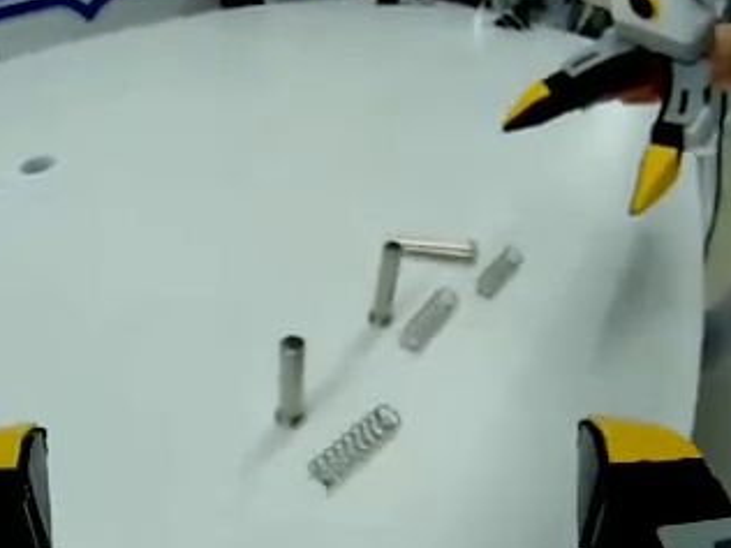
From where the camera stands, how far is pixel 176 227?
368 mm

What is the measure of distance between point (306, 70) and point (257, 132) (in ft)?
0.88

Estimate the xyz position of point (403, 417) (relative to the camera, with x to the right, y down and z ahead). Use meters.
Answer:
(0.022, 0.079, 0.261)

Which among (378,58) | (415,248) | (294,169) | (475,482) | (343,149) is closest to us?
(475,482)

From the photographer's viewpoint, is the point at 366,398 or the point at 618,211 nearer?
the point at 366,398

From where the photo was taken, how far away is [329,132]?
0.54 meters

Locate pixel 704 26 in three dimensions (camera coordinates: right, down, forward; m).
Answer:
(0.245, -0.157, 0.251)

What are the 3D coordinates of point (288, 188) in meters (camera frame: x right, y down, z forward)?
(-0.069, -0.077, 0.433)

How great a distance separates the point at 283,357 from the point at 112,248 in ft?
0.67

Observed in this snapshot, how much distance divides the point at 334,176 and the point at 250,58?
0.44m

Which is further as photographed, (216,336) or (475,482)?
(216,336)

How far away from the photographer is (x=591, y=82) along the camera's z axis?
0.33 m

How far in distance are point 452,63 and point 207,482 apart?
0.85 metres

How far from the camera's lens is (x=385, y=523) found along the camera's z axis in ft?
0.69

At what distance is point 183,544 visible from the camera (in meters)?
0.19

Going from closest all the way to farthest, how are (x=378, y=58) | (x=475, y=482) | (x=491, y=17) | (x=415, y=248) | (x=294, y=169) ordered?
(x=475, y=482), (x=415, y=248), (x=294, y=169), (x=378, y=58), (x=491, y=17)

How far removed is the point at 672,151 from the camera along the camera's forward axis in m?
0.24

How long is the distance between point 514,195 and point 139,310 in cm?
35.6

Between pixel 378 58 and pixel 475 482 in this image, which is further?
pixel 378 58

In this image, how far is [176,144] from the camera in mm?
479

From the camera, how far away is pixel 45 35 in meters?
1.65

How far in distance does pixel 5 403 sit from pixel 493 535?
0.873 feet

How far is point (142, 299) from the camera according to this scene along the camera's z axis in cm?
30.1
